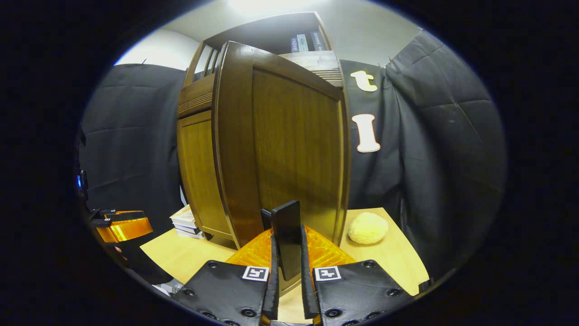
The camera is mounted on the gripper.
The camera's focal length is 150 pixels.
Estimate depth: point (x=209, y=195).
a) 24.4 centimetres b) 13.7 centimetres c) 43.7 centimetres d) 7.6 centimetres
c
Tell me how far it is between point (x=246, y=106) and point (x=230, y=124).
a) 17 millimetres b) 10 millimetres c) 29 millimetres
c
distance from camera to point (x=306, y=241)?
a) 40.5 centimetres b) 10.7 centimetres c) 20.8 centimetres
b
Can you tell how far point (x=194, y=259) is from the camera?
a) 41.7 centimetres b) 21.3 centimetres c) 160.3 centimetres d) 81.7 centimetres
a
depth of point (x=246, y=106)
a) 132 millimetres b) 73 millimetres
a
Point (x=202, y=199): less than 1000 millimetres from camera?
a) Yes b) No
a
